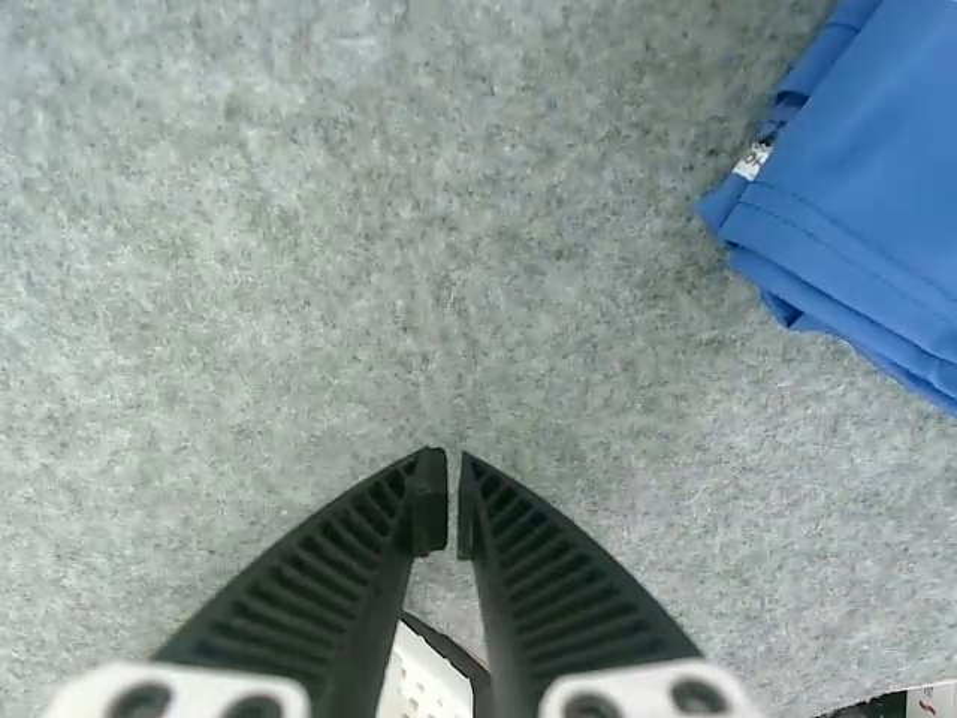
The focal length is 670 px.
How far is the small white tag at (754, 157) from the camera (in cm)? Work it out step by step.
True span ≈ 1.0 cm
Endpoints: (743, 175), (764, 144)
Apparent span = sqrt((764 - 743)^2 + (175 - 144)^2) = 37 px
Distance from the camera = focal length * true span / apparent span = 670 * 1.0 / 37 = 18.1 cm
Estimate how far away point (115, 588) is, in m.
0.27
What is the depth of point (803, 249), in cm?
18.2
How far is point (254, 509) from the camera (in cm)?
25.2
